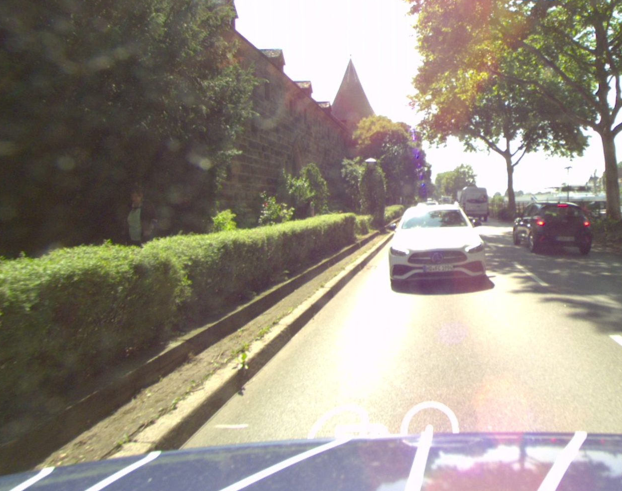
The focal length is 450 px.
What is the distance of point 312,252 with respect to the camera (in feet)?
31.1

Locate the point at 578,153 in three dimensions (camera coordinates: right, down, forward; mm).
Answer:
(25009, -8434, 37467)

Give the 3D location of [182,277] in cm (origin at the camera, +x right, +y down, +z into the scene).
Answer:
(-122, 31, 515)

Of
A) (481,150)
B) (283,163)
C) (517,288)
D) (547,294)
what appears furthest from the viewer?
(481,150)

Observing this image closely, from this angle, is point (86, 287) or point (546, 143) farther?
point (546, 143)

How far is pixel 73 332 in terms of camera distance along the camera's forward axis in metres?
3.52

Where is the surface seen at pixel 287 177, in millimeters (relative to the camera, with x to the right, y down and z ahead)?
(-1130, -4129, 28328)

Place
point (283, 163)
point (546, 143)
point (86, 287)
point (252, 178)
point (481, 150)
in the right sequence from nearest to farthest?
point (86, 287) < point (252, 178) < point (283, 163) < point (546, 143) < point (481, 150)

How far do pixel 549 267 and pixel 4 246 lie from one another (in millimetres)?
11429

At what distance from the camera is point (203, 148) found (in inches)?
453

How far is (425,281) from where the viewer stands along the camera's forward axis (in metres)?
9.00

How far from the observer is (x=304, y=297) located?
7696 millimetres

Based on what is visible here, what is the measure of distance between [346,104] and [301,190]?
126 ft

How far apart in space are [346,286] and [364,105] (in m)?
54.1

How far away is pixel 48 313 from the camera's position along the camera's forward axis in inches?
133

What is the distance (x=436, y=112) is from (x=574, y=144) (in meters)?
14.4

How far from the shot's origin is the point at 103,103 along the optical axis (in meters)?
9.81

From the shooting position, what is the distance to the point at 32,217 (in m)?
9.83

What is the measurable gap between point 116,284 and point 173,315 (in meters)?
0.93

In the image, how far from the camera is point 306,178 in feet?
86.1

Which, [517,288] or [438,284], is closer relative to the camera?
[517,288]

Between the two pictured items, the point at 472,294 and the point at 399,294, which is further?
the point at 399,294

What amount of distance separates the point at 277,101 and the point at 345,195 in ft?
54.2
